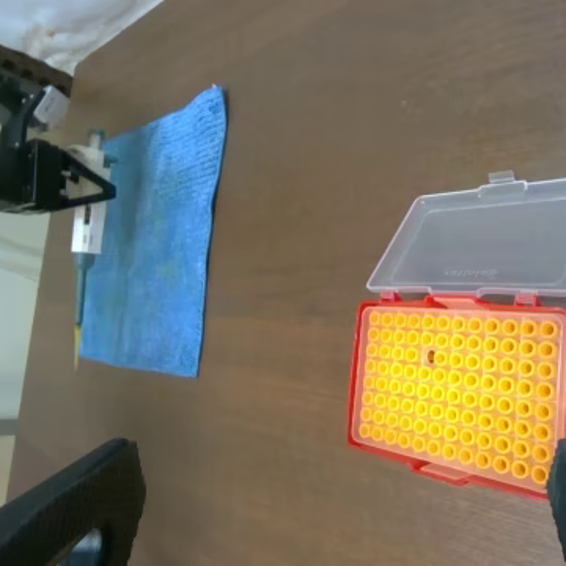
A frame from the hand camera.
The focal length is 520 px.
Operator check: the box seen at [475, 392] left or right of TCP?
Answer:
Right
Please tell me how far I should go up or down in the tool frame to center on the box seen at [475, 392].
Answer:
Down: 8.4 cm
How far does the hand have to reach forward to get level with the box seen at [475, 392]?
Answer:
12.5 cm
